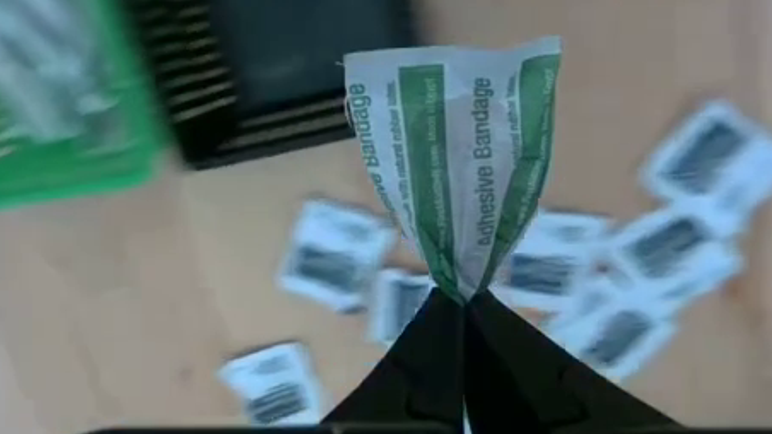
width of the white-and-green adhesive bandage packet (centimeters) = 3.1
